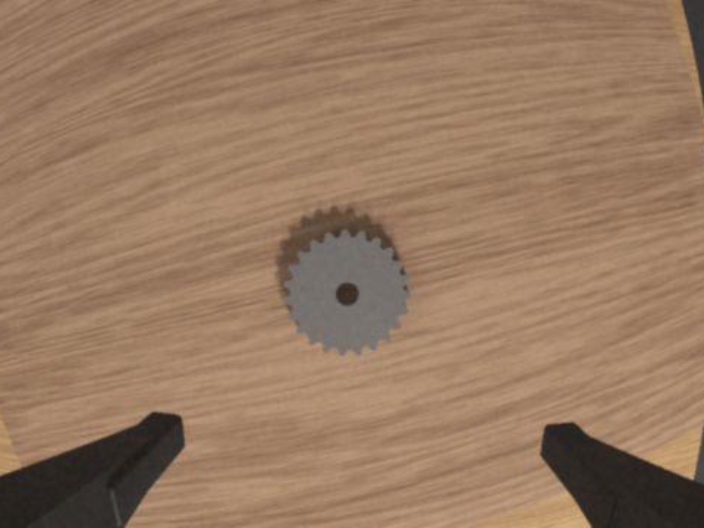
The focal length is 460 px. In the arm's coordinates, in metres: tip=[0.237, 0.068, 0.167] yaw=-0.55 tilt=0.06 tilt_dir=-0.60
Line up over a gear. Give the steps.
Gear: at (354, 316)
Spot straight below the gripper: (350, 337)
Gap right in the picture ≈ 0.002 m
Gap up in the picture ≈ 0.010 m
Picture right, in the arm's axes = (cos(yaw), sin(yaw)) = (cos(-0.55), sin(-0.55)) = (0.853, -0.523)
Picture up, in the arm's axes = (-sin(yaw), cos(yaw)) = (0.523, 0.853)
Move = gap right × picture right + gap up × picture up = 0.002 × (0.853, -0.523) + 0.010 × (0.523, 0.853) = (0.007, 0.007) m
New position = tip + move = (0.237, 0.068) + (0.007, 0.007) = (0.244, 0.075) m
Length of the move = √(0.007² + 0.007²) = 0.010 m
Lined up before the move (within 0.02 m)? 0.010 < 0.02, so yes
